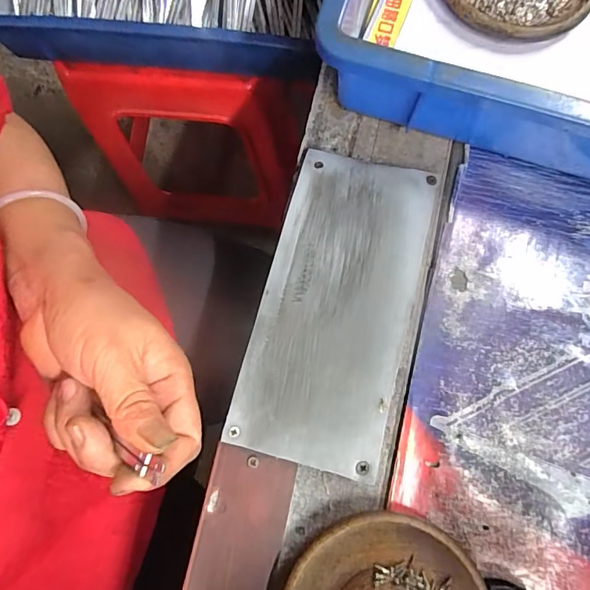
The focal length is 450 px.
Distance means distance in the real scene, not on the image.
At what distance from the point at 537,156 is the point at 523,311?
0.106 m

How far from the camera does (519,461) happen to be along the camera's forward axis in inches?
10.77

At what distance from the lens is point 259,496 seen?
0.904 feet

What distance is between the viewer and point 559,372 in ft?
0.921

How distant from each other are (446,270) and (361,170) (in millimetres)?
88

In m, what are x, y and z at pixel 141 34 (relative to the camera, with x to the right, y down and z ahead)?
(-0.154, -0.267, 0.447)

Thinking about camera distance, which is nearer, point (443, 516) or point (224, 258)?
point (443, 516)

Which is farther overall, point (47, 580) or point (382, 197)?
point (47, 580)

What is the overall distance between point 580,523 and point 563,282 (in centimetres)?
14.6

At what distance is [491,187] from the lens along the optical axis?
0.303 meters

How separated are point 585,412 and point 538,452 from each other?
0.130 ft

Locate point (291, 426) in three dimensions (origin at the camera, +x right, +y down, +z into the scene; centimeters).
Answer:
(-0.1, 7.9, 27.6)

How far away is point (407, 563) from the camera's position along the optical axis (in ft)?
0.854

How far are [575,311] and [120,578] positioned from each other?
15.47 inches

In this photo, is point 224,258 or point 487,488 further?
point 224,258

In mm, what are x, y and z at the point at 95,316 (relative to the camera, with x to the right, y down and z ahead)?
(-101, 10, 233)

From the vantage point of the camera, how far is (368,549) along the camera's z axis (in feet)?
0.857

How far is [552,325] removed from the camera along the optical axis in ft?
0.934

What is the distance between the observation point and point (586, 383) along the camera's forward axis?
0.915ft

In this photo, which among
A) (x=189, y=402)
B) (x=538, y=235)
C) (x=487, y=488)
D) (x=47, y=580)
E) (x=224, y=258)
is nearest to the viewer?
(x=189, y=402)

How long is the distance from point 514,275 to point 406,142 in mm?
118

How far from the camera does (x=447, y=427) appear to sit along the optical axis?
0.277 meters

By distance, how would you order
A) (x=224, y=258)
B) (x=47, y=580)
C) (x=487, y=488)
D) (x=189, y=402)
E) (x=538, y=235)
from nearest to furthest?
(x=189, y=402) < (x=487, y=488) < (x=538, y=235) < (x=47, y=580) < (x=224, y=258)
